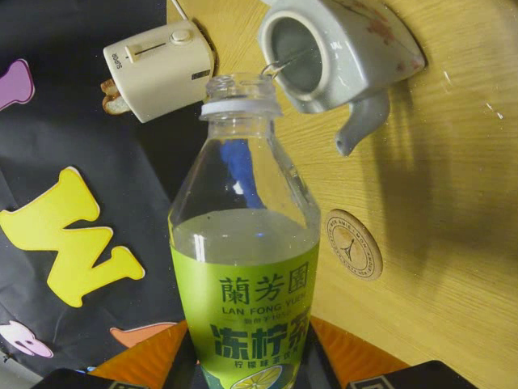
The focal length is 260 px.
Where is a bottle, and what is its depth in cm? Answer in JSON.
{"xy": [243, 210], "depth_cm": 8.5}
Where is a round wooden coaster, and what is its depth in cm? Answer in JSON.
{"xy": [351, 240], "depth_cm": 28.7}
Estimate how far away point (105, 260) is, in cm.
57.0
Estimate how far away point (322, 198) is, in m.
0.301
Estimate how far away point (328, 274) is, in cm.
41.4
